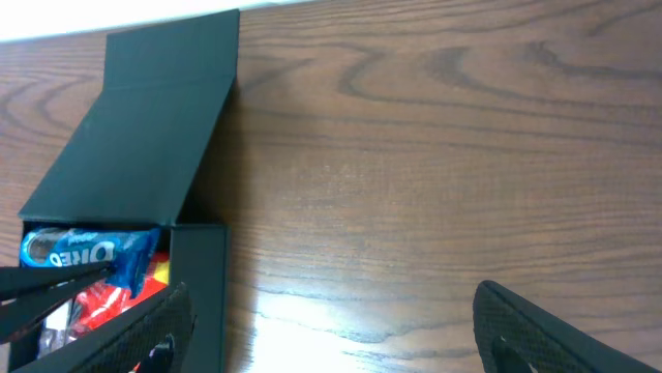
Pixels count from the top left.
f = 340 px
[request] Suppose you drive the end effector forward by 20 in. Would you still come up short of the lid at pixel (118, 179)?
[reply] No.
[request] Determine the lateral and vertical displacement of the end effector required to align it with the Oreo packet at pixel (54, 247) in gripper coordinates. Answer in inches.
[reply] 9.7 in left; 4.0 in down.
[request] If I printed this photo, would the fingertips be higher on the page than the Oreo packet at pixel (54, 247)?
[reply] No.
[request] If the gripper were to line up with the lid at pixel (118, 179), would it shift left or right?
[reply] Left.
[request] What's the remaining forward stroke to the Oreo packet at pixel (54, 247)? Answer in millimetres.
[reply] 173 mm.
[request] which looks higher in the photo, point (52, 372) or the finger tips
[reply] The finger tips.
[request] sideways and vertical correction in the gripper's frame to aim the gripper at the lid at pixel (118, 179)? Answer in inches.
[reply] 8.3 in left; 2.4 in down.
